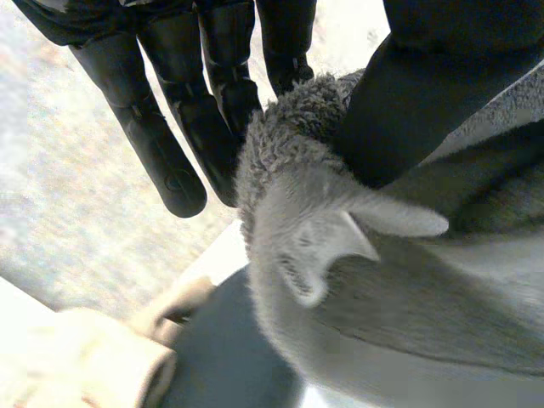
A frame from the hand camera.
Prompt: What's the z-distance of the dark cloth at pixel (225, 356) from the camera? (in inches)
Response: 9.1 inches

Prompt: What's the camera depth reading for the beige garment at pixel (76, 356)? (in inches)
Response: 9.6 inches

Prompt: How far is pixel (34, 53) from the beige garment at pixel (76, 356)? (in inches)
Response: 19.1 inches

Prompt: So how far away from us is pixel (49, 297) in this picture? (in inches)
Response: 22.7 inches

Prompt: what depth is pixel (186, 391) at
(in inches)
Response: 8.9 inches

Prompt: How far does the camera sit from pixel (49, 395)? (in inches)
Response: 9.2 inches

